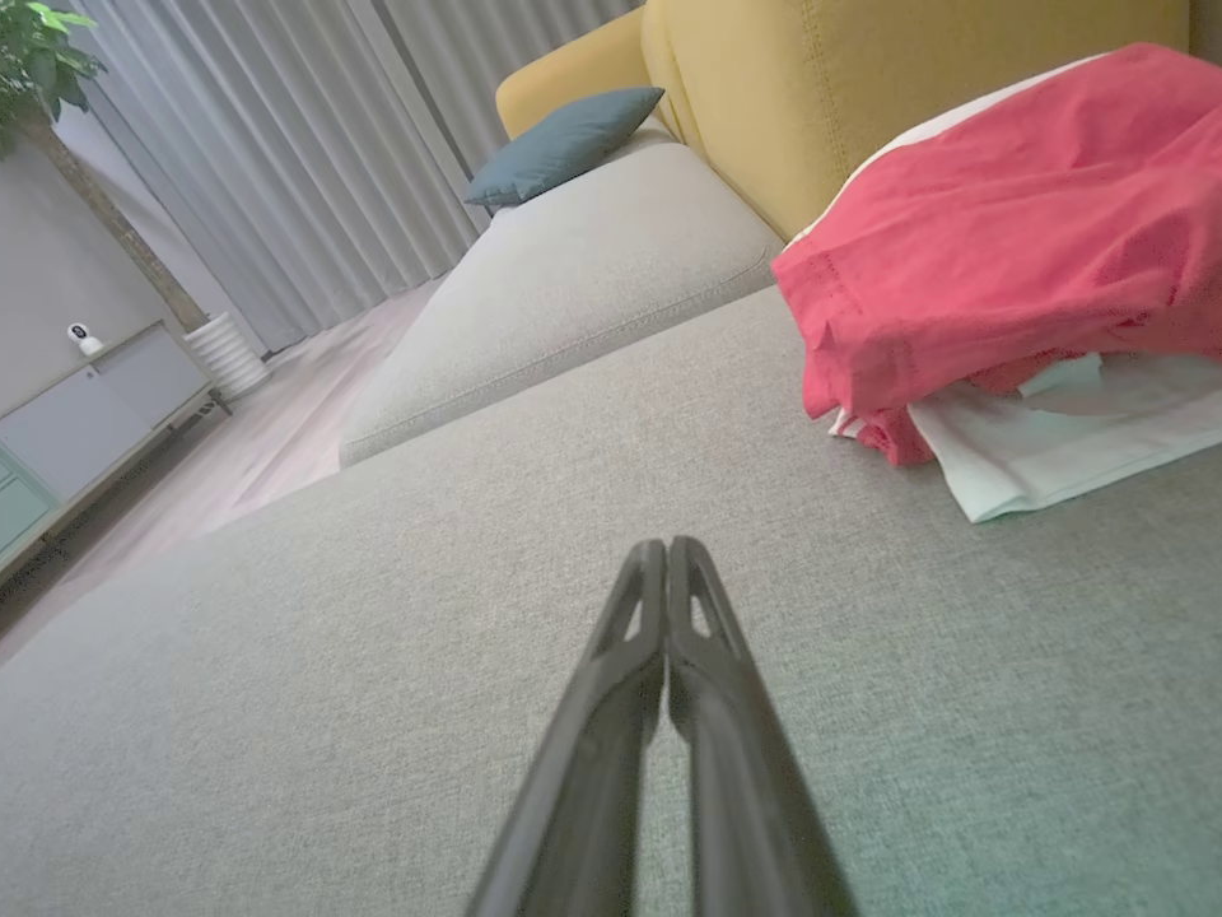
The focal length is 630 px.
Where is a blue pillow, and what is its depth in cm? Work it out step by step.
Pixel: (583, 131)
Endpoints: (483, 204), (647, 86)
Apparent span = √((647 − 483)² + (204 − 86)²) = 202 px
True span ≈ 53.0 cm
Distance = focal length × true span ÷ apparent span = 630 × 53.0 ÷ 202 = 165.3 cm
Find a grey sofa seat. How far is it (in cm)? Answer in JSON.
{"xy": [639, 246], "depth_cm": 71.3}
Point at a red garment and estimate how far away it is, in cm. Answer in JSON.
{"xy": [1143, 212], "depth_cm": 16.4}
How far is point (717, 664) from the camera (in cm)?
7.6
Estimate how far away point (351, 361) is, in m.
2.734
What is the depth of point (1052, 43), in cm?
44.7
